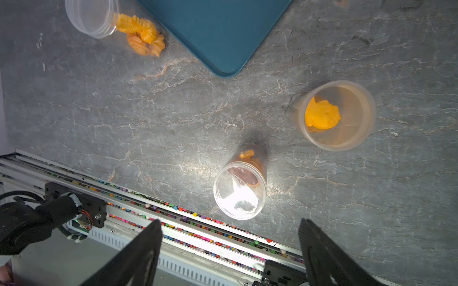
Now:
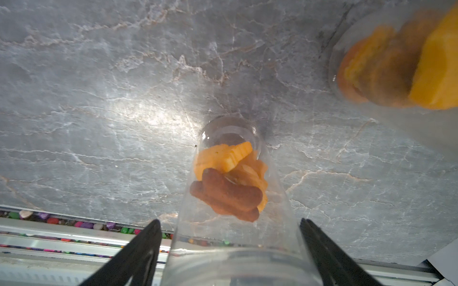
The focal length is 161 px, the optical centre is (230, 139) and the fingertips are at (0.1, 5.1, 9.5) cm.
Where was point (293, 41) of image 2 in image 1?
[271, 110]
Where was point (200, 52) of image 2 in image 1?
[234, 118]
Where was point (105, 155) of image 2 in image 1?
[193, 166]
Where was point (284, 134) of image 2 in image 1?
[277, 152]
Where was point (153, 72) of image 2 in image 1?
[216, 127]
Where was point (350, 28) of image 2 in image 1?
[295, 102]
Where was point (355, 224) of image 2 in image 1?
[355, 228]
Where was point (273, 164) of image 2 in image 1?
[274, 171]
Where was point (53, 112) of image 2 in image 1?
[178, 146]
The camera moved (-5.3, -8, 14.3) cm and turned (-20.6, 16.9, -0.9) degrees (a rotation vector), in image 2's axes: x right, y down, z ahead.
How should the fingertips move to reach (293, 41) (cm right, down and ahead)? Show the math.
Same point in image 1: (271, 110)
Lens distortion: small
Without the rotation = (271, 110) rotated by (20.6, -16.9, 0.9) degrees = (225, 45)
Disparity in x = 225 - 293 = -68 px
Pixels from centre = 225 - 230 = -5 px
Depth = (focal length * move right - pixels from centre * move ahead) / disparity = (161 * (-5.3) - (-5) * 14.3) / (-68) = (-853.3 - (-71.5)) / (-68) = -781.8 / (-68) = 11.5 cm
Right of the camera ≈ 4.5 cm
Down from the camera ≈ -6.5 cm
From the fingertips = (right, down, depth) - fingertips = (4.5, -6.5, 11.5) - (0.1, 5.1, 9.5) = (4.4, -11.6, 2.0) cm
Between the fingers? no
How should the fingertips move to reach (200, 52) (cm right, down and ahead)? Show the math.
Same point in image 1: (234, 118)
Lens distortion: small, but non-square pixels can throw off triangulation
Depth ≈ 11.8 cm
Right of the camera ≈ -2.2 cm
Down from the camera ≈ -6.0 cm
From the fingertips = (right, down, depth) - fingertips = (-2.2, -6.0, 11.8) - (0.1, 5.1, 9.5) = (-2.3, -11.1, 2.3) cm
Between the fingers? no
